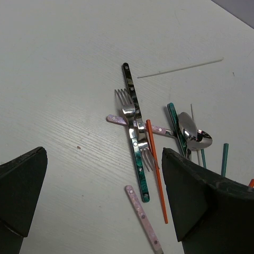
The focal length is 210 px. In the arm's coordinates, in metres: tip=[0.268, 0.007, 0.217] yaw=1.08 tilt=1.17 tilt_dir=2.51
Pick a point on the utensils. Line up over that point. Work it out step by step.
Utensils: pixel (134, 138)
Going straight down, the gripper lands at: (69, 171)
Gap right in the image ≈ 0.108 m
Gap up in the image ≈ 0.058 m
Image right, in the arm's axes = (cos(yaw), sin(yaw)) = (cos(1.08), sin(1.08)) = (0.471, 0.882)
Image up, in the arm's axes = (-sin(yaw), cos(yaw)) = (-0.882, 0.471)
Move = gap right × image right + gap up × image up = 0.108 × (0.471, 0.882) + 0.058 × (-0.882, 0.471) = (0.000, 0.123) m
Target = tip + move = (0.268, 0.007) + (0.000, 0.123) = (0.268, 0.130) m
Distance to move = √(0.000² + 0.123²) = 0.123 m
Lined up before the move (within 0.02 m)? 0.123 ≥ 0.02, so no
